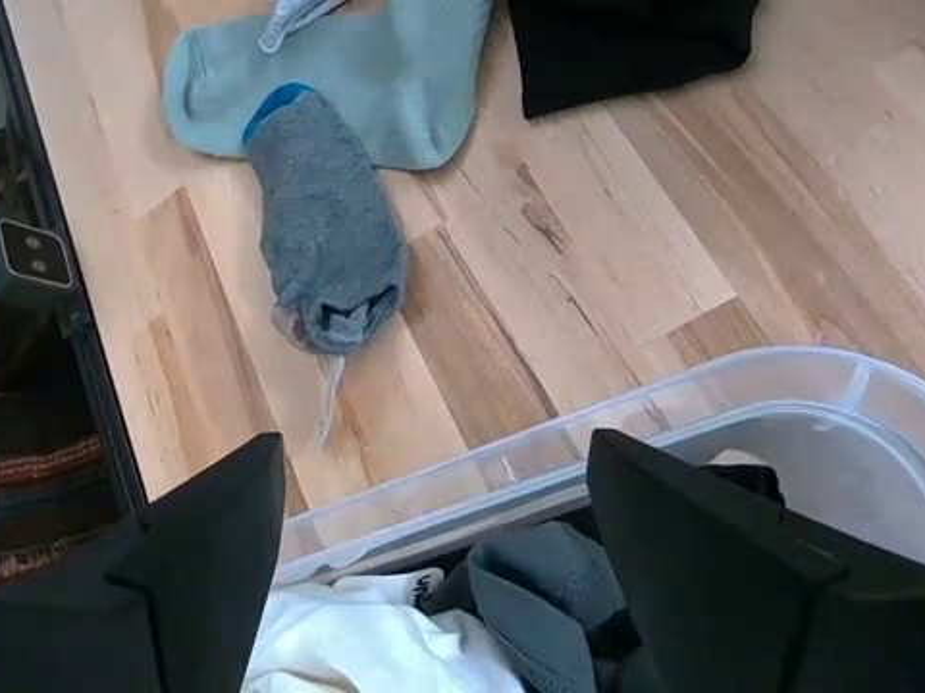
How far is the white cloth at (x=347, y=638) in front of your fingers, counting only the direction they point? Measure in cm.
Around 3.1 cm forward.
What distance lies between the black cloth at (x=604, y=49) and the tips of the gripper? Measure in cm.
roughly 24.0 cm
Camera view: the white cloth at (x=347, y=638) left or right of the gripper?
Should be left.
